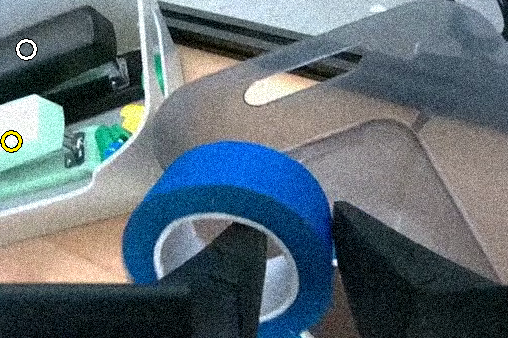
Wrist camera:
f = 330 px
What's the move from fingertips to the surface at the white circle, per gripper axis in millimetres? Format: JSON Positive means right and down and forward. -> {"right_mm": -146, "down_mm": -49, "forward_mm": 99}
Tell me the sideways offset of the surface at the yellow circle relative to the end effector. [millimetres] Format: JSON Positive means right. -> {"right_mm": -142}
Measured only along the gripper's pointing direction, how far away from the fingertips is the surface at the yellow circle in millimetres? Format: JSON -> {"value_mm": 65}
